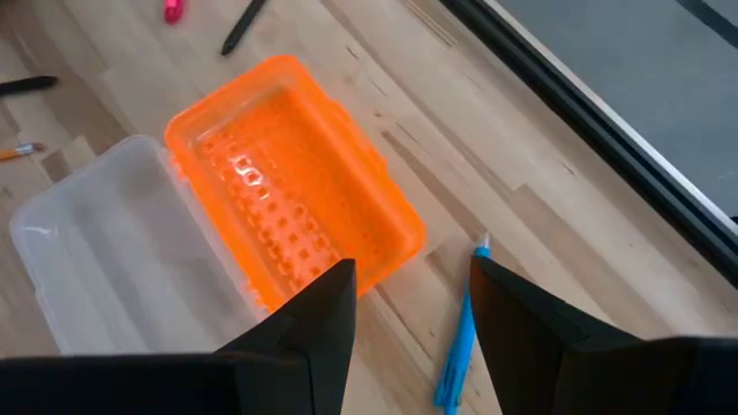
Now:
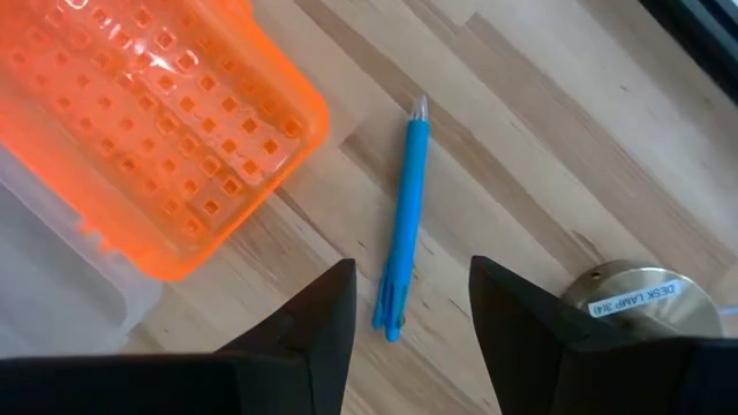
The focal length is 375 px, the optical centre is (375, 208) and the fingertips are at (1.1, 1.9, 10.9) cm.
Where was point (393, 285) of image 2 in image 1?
[455, 369]
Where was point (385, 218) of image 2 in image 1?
[452, 318]
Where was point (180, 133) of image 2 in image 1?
[317, 234]
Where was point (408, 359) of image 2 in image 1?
out of view
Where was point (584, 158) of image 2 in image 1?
[604, 292]
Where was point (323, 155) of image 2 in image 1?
[413, 263]
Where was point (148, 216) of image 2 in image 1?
[280, 288]
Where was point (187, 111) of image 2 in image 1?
[324, 220]
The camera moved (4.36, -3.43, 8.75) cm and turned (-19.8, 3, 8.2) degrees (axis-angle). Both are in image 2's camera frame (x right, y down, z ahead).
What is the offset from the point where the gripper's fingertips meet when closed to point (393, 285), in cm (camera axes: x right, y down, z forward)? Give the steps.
In image 1: (455, 369)
Lens distortion: small
With the camera's turn undone = (455, 369) rotated by (19.8, -3, -8.2) degrees = (441, 220)
Shift in y = 220 - 285 = -65 px
Pixels from centre = 220 - 208 = 12 px
Depth = (focal length · move down - pixels from centre · move ahead) / shift = (375 · (-3.43) - 12 · 8.75) / (-65) = (-1286.25 - 105) / (-65) = -1391.25 / (-65) = 21.4 cm
Right of the camera = (x - centre x) · depth / focal length = (393 - 375) · 21.4 / 375 = 1.0 cm
Down from the camera = (y - centre y) · depth / focal length = (285 - 208) · 21.4 / 375 = 4.4 cm
Offset = (right, down, depth) - fingertips = (1.0, 4.4, 21.4) - (1.1, 1.9, 10.9) = (-0.1, 2.5, 10.5) cm
Between the fingers? no
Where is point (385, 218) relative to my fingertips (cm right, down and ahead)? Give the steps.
In image 1: (452, 318)
Lens distortion: small
With the camera's turn undone = (452, 318) rotated by (19.8, -3, -8.2) degrees = (434, 175)
Shift in x = 434 - 385 = 49 px
Pixels from centre = 434 - 375 = 59 px
Depth = (focal length · move right - pixels from centre · move ahead) / shift = (375 · 4.36 - 59 · 8.75) / 49 = (1635 - 516.25) / 49 = 1118.75 / 49 = 22.8 cm
Right of the camera = (x - centre x) · depth / focal length = (385 - 375) · 22.8 / 375 = 0.6 cm
Down from the camera = (y - centre y) · depth / focal length = (218 - 208) · 22.8 / 375 = 0.6 cm
Offset = (right, down, depth) - fingertips = (0.6, 0.6, 22.8) - (1.1, 1.9, 10.9) = (-0.5, -1.3, 11.9) cm
Between the fingers? no
